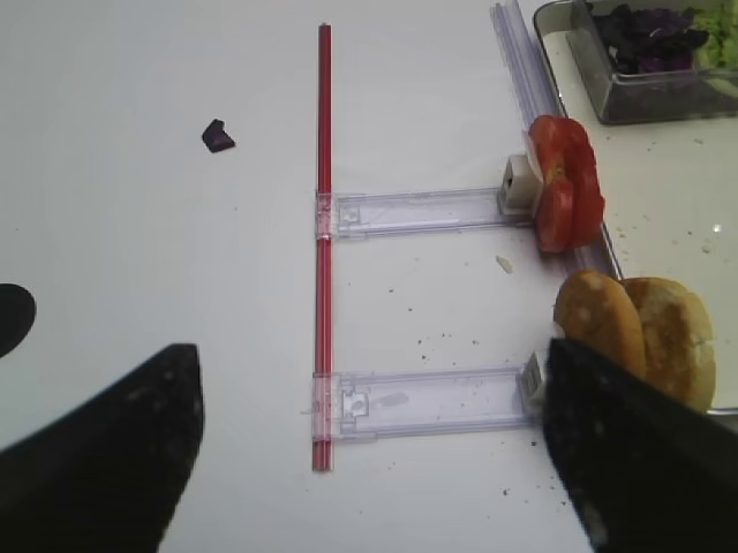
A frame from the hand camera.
What distance is the red strip seen at (324, 325) from the camera at? Answer: About 36.1 centimetres
For the red strip seen at (324, 325), what's the left/right correction for the gripper? Answer: 2.8 centimetres to the left
